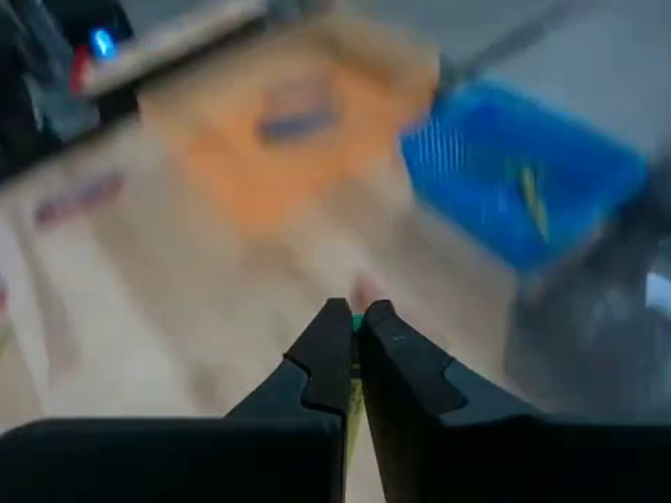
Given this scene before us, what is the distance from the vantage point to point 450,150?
1.370 feet

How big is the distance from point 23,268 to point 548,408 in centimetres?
44.8

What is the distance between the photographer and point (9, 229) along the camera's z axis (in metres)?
0.446

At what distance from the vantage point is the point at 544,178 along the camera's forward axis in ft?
1.297

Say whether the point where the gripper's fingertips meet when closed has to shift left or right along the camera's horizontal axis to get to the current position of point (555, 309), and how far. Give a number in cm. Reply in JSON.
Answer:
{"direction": "right", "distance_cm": 14.9}

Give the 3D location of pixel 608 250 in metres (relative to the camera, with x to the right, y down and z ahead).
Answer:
(0.207, -0.001, 0.350)

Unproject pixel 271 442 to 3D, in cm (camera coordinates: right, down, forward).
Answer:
(-0.5, 1.4, 3.4)

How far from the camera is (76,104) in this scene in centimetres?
53.8

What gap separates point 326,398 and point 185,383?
0.957 feet

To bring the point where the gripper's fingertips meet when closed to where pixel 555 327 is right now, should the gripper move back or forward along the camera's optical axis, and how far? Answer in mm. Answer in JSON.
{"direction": "forward", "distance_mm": 210}

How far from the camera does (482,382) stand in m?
0.069

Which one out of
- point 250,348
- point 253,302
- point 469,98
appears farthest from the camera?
point 469,98

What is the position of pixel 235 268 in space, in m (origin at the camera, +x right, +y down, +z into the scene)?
(-0.085, 0.015, 0.383)

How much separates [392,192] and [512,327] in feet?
0.530

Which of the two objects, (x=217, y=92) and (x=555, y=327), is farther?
(x=217, y=92)

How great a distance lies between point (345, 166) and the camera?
1.445ft

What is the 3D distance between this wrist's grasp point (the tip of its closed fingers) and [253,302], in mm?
263

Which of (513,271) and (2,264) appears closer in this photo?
(513,271)

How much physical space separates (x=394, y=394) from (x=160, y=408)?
0.284 metres

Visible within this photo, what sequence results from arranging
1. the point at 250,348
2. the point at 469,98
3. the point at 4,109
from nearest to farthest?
1. the point at 250,348
2. the point at 469,98
3. the point at 4,109

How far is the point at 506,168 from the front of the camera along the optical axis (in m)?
0.417

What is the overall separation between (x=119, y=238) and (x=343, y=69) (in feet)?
1.072

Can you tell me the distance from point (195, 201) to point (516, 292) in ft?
0.985

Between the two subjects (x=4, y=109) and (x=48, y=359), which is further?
(x=4, y=109)

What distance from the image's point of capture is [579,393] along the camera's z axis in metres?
0.291

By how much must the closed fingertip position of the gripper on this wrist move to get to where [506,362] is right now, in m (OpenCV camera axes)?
(0.108, 0.057, 0.199)

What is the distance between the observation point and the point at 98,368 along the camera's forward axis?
1.112ft
